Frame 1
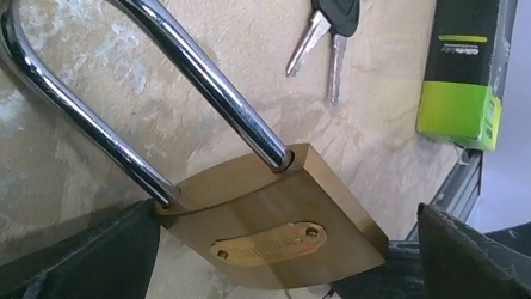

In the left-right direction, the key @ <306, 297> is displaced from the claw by 0.006 m to the right.
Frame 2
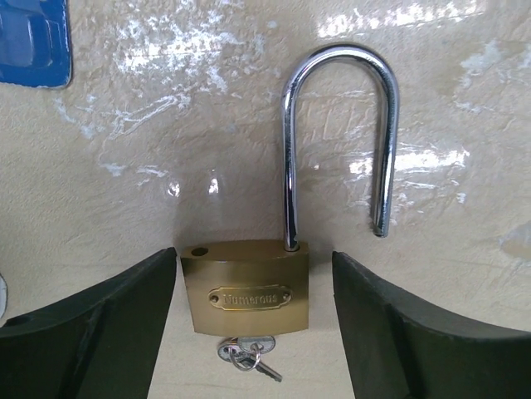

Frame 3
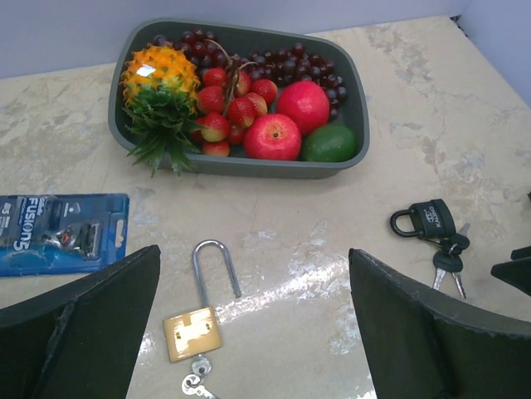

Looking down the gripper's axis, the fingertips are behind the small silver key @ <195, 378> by 0.009 m.
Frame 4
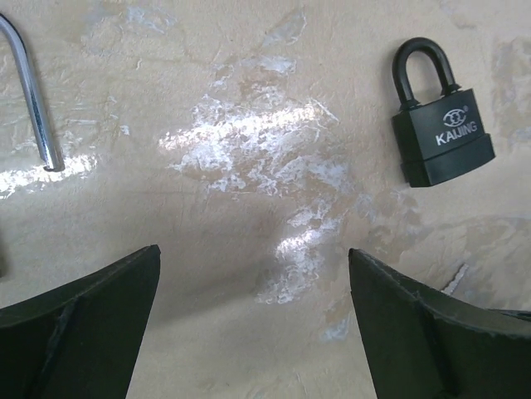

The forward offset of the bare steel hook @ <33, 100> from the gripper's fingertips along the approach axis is 0.055 m.
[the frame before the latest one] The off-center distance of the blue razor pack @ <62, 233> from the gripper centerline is 0.235 m to the left.
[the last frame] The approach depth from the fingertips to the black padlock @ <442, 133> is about 0.076 m.
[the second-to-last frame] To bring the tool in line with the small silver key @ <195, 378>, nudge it left.
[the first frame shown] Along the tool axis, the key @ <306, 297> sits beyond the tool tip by 0.027 m.
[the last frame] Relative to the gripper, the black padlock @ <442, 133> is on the right.
